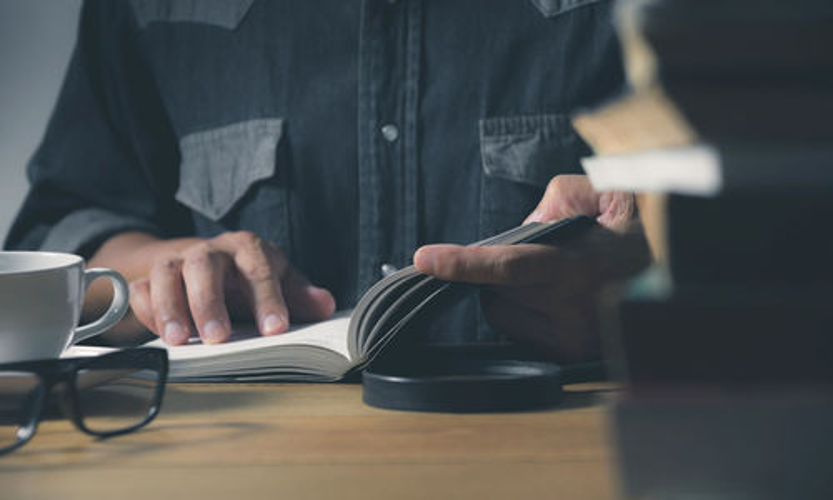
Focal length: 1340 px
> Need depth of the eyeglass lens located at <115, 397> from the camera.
Approx. 23.7in.
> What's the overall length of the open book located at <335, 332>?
Approx. 9.9in.
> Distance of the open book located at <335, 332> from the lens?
Approx. 26.0in.
